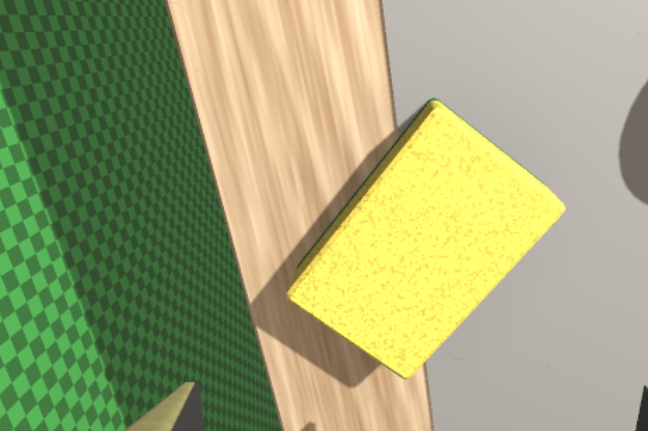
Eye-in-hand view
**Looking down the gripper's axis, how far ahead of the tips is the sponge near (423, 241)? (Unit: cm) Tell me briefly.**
Approx. 8.8 centimeters.

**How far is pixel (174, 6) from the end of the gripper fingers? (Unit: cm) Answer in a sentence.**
It's 18.2 centimeters.

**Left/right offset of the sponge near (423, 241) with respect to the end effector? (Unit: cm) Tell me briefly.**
Roughly 0.7 centimeters to the right for the sponge near (423, 241).

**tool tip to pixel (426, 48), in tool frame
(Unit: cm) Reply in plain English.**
0.8 centimeters to the right, 7.8 centimeters up and 12.1 centimeters forward in the gripper frame.

